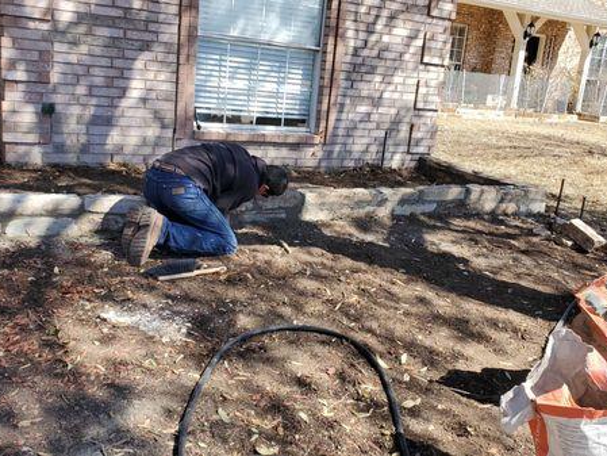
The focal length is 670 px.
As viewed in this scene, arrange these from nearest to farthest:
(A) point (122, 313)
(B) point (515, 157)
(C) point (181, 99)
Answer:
1. (A) point (122, 313)
2. (C) point (181, 99)
3. (B) point (515, 157)

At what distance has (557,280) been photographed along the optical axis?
5538 mm

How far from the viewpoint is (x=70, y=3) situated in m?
6.13

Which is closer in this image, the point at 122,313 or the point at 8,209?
the point at 122,313

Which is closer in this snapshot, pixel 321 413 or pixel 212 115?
pixel 321 413

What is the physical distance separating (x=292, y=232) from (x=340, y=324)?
5.86ft

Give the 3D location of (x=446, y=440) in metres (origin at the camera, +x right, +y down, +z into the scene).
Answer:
(0.68, 1.01, 3.17)

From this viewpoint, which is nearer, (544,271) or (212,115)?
(544,271)

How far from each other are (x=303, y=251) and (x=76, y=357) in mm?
2379

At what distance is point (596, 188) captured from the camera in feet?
31.6

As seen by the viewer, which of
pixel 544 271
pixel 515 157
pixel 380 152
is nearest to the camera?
pixel 544 271

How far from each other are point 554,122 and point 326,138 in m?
14.2

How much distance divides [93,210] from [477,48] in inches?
757

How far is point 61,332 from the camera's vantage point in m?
3.65

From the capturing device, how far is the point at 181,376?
3369 mm

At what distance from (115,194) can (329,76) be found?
2.98 meters

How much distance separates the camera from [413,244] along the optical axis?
6.03 meters

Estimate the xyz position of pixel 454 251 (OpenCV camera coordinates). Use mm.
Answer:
(1367, 208, 6001)

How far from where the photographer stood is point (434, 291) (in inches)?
196

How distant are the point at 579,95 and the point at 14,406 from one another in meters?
23.2

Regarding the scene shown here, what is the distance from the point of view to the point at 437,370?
3811mm

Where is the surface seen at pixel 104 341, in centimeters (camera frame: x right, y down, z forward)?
(-107, 61, 362)

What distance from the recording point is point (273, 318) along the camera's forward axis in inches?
163
